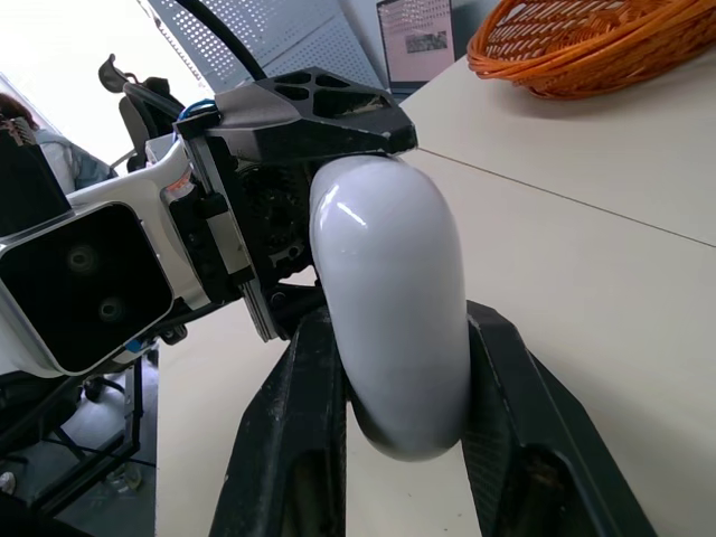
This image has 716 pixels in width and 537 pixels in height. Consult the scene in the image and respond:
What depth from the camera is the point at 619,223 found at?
285 millimetres

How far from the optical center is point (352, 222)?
6.3cm

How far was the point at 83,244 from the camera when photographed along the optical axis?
12.4 centimetres

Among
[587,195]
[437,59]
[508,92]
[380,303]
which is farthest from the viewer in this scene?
[437,59]

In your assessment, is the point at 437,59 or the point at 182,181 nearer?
the point at 182,181

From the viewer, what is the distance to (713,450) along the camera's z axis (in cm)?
17.3

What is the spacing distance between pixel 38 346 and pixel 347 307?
0.345ft

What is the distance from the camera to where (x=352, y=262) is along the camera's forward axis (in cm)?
6.3

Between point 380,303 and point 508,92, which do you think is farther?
point 508,92

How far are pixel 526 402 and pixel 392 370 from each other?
0.064 ft

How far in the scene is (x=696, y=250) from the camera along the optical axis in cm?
24.2

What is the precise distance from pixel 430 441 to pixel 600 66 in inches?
15.70

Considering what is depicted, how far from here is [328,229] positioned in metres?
0.065

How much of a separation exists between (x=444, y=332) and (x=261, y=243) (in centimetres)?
9.6

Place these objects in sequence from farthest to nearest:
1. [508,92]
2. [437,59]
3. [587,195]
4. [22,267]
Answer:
[437,59]
[508,92]
[587,195]
[22,267]

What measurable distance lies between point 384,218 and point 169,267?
4.49 inches

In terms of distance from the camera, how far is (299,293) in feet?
0.507

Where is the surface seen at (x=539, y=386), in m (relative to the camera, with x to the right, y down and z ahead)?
(0.026, 0.017, 0.063)

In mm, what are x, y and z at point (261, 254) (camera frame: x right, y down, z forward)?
(-33, -5, 147)

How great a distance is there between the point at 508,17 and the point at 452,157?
215 mm

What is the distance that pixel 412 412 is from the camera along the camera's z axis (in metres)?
0.066

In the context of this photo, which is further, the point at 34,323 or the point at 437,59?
the point at 437,59

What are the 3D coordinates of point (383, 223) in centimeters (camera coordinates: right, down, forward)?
(0.3, -0.6, 6.2)
